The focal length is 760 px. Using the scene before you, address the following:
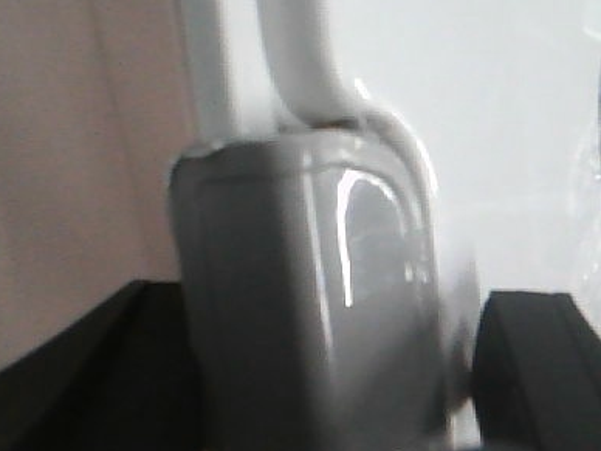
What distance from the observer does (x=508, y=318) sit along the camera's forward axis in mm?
102

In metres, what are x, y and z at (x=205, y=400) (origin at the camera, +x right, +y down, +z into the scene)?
(-0.012, 0.022, 0.100)

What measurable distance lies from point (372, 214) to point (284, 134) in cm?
1.6

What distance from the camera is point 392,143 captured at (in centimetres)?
10.4

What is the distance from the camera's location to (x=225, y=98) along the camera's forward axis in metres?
0.095

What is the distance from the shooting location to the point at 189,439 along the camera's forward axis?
9.7 centimetres

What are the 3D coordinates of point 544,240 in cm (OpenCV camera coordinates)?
(4.7, 0.3, 14.6)

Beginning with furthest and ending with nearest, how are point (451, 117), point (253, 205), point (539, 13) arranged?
point (539, 13) > point (451, 117) > point (253, 205)

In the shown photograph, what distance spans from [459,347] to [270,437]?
0.035 metres

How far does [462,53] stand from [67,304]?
0.272 feet

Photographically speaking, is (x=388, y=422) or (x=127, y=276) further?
(x=127, y=276)

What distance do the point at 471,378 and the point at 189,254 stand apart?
0.157 ft

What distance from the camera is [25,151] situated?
14.4cm

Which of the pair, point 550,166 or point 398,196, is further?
point 550,166

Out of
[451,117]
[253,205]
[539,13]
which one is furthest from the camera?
[539,13]

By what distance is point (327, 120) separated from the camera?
0.337 feet

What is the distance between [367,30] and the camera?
0.103 meters

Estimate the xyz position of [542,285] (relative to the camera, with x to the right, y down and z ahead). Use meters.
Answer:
(0.047, 0.012, 0.147)

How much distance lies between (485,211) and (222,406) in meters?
0.056

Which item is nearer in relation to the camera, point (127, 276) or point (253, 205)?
point (253, 205)

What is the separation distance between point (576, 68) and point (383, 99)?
7.5 centimetres

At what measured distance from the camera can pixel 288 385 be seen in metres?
0.094

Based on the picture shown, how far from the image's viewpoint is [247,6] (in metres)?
0.097
